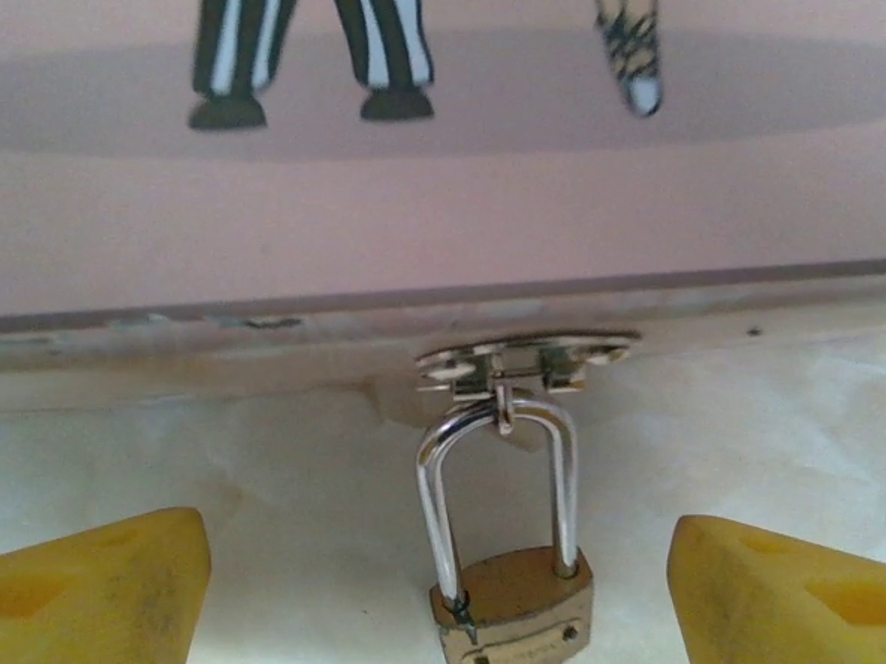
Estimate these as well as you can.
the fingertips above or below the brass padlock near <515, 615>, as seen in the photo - above
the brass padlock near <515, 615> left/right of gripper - right
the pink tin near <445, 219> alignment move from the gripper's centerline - 0.000 m to the right and 0.058 m up
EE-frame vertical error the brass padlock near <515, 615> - 0.019 m down
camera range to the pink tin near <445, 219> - 0.051 m
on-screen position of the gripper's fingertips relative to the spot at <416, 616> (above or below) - above
